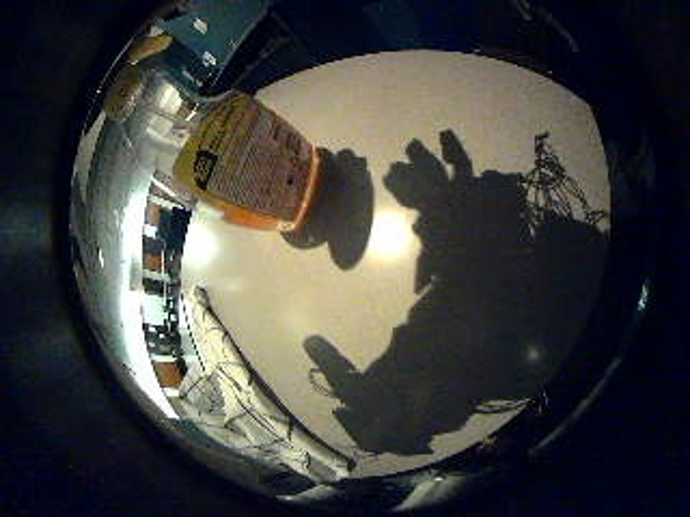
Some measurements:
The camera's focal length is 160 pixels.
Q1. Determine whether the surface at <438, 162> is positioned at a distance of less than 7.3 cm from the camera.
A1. No

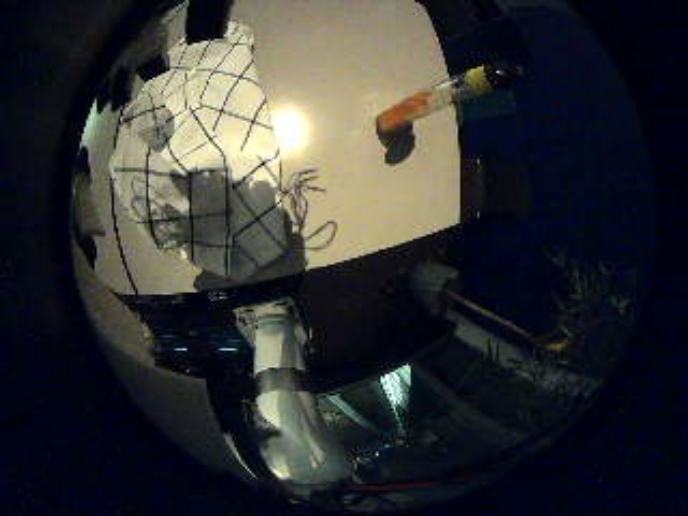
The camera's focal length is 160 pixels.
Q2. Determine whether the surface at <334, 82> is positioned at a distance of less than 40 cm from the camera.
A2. Yes

